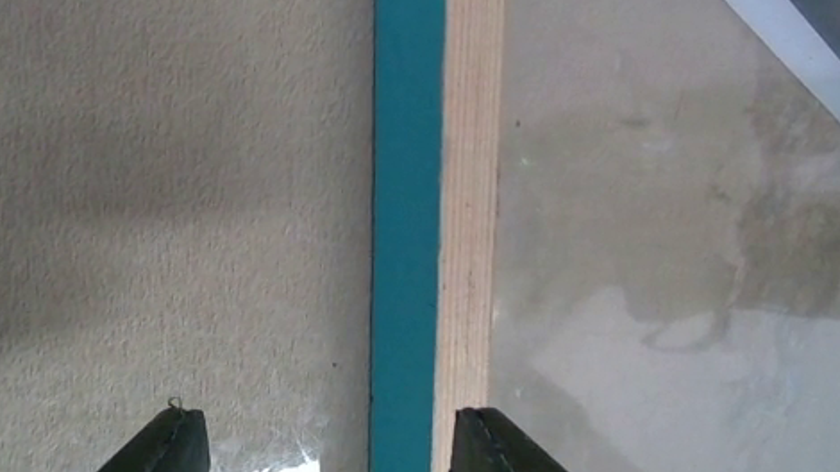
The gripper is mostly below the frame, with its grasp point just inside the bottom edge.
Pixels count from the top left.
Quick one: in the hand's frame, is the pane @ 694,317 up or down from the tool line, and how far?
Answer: Down: 0.046 metres
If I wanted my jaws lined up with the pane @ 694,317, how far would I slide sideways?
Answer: Right: 0.107 metres
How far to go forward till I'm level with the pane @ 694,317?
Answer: 0.098 metres
